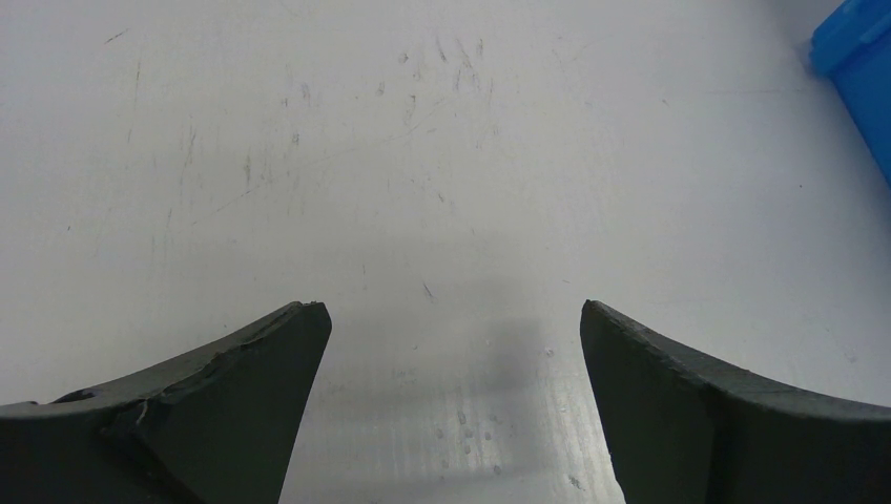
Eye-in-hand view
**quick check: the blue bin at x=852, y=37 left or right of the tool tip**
Right!

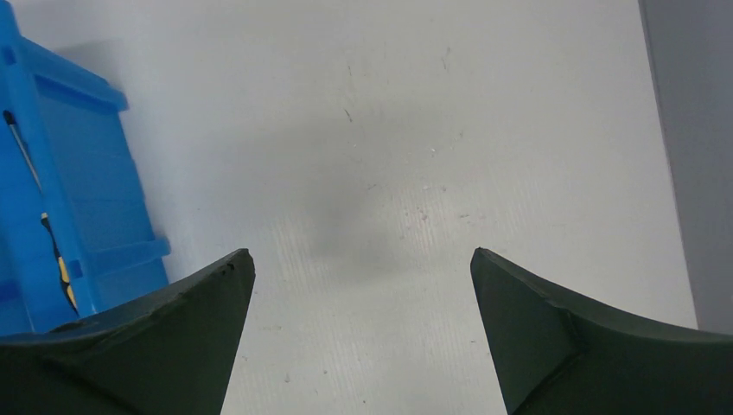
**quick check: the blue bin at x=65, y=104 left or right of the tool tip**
Left!

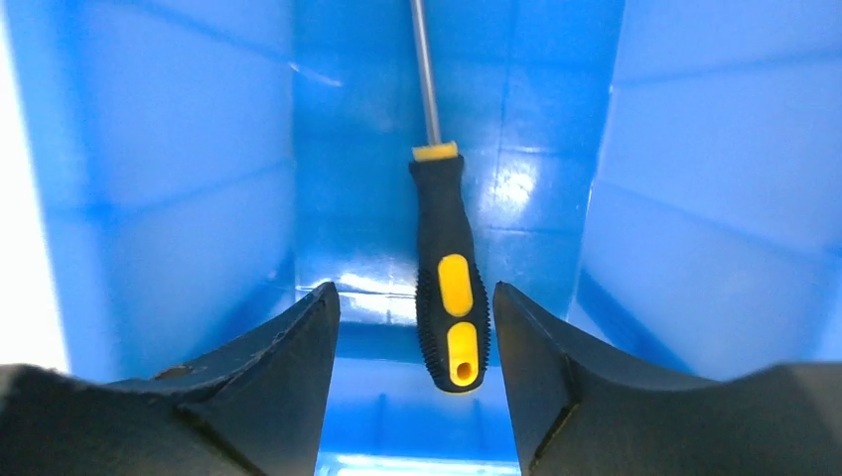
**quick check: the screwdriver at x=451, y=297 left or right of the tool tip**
Right!

